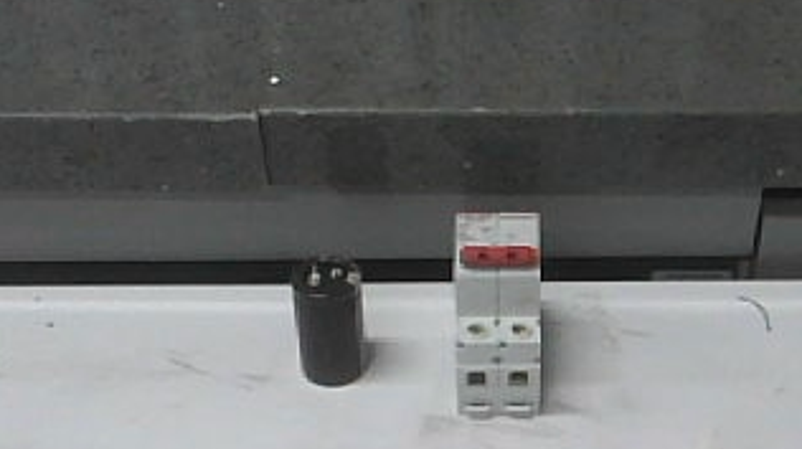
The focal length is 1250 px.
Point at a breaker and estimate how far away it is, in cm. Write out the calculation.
Location: (498, 242)
Opposite edges: (495, 213), (499, 411)
Span in the image = √((499 − 495)² + (411 − 213)²) = 198 px
Actual span ≈ 8.3 cm
Depth = focal length × actual span / span in the image = 1250 × 8.3 / 198 = 52.4 cm
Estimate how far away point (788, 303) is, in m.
0.59
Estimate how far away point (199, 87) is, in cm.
56.2
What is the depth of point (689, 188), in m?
0.56
